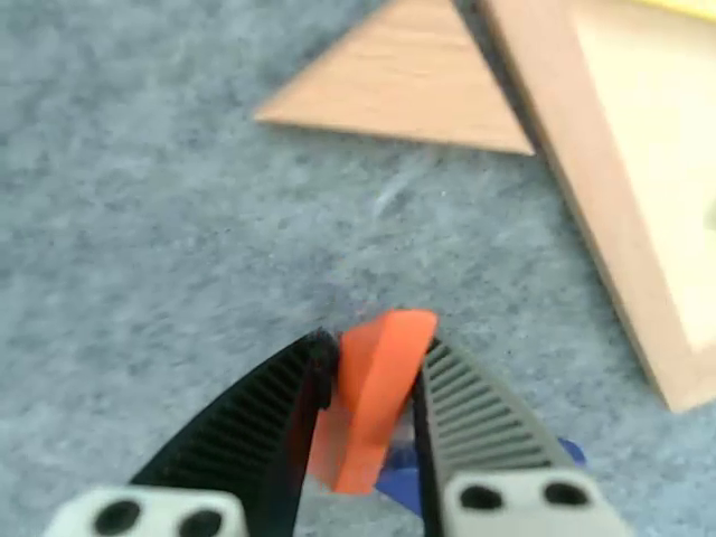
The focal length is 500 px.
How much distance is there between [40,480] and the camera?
0.132 m

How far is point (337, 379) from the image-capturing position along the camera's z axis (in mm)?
120

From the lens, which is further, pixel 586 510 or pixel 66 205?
pixel 66 205

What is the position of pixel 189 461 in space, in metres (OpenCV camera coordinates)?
(-0.028, 0.032, 0.085)

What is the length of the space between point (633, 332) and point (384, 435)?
0.201ft

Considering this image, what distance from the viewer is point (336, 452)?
0.122 metres

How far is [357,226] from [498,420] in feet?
0.148

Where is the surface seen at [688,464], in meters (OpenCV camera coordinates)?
(0.096, 0.058, 0.148)

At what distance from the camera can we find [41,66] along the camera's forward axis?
82 millimetres

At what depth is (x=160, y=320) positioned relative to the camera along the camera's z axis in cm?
11.0

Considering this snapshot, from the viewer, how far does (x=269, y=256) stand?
10.3 centimetres

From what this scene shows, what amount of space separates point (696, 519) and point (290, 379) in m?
0.149

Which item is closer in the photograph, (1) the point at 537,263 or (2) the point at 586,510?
(2) the point at 586,510

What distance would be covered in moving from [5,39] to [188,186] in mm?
35

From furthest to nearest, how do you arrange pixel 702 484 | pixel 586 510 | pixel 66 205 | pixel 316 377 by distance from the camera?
pixel 702 484 > pixel 316 377 > pixel 66 205 > pixel 586 510

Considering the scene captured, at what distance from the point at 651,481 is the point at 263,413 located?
12.5cm

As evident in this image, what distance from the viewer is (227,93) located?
86mm

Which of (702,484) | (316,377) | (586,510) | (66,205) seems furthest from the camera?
(702,484)

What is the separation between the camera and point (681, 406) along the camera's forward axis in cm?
13.3

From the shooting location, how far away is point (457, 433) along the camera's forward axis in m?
0.091

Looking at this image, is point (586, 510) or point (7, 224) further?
point (7, 224)

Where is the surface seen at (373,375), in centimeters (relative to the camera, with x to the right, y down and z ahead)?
(0.3, 2.3, 10.8)

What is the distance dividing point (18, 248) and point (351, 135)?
69 millimetres
